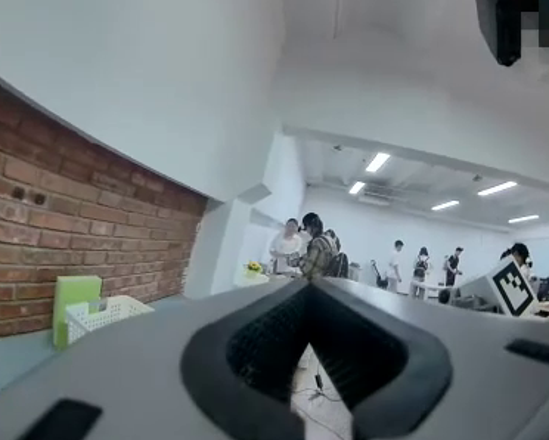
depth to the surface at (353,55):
1599 millimetres
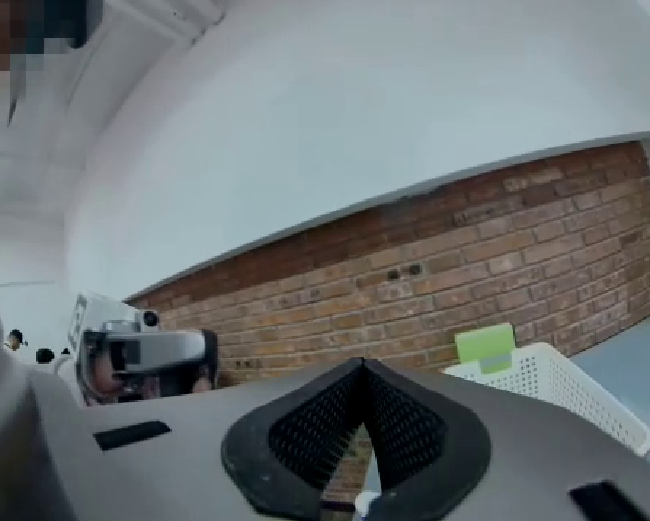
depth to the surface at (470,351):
488 millimetres
